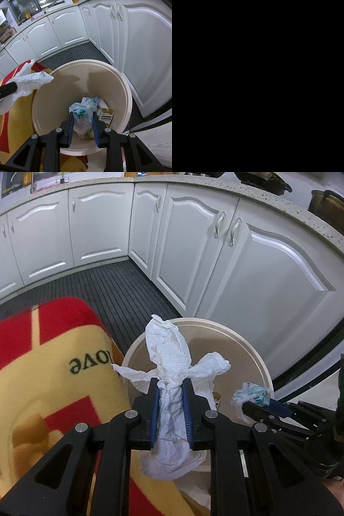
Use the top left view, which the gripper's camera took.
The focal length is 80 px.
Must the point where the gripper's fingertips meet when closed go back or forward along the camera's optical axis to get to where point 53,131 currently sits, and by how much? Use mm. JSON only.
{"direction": "back", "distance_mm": 57}

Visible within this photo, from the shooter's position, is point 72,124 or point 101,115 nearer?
point 72,124

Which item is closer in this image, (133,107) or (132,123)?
(132,123)

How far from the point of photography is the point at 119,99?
0.717 ft

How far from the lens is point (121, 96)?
201mm

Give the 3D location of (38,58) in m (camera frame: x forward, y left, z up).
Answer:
(1.239, 0.849, 0.514)

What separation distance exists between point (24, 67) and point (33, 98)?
110 millimetres

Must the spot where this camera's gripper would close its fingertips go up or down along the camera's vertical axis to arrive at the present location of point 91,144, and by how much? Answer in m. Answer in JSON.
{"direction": "down", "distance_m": 0.069}

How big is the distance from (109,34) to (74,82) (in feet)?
1.690

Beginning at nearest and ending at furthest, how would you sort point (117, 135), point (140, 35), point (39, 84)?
1. point (117, 135)
2. point (39, 84)
3. point (140, 35)

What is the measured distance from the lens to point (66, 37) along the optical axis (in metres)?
1.122

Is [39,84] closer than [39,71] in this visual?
Yes

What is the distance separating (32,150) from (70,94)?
314mm

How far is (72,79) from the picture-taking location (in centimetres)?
30.6

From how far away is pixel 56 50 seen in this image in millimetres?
1246

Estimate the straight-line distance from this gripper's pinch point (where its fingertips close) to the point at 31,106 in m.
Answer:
0.155

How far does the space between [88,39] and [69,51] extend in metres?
0.396

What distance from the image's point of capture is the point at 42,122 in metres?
0.190

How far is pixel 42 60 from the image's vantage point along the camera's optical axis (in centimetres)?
128.7

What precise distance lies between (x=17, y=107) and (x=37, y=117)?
0.065 metres

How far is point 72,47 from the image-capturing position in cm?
128.9

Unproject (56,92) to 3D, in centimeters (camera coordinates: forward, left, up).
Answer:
(29.2, 11.2, -2.2)

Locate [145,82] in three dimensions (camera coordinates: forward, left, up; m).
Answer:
(0.353, -0.321, 0.030)

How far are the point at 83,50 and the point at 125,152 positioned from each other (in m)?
1.235

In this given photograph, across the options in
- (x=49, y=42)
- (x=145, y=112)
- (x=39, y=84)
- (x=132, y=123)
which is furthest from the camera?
(x=49, y=42)

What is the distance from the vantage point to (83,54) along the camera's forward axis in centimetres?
108.1

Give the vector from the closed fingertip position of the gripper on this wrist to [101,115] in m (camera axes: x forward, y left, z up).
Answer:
(0.180, -0.067, -0.065)
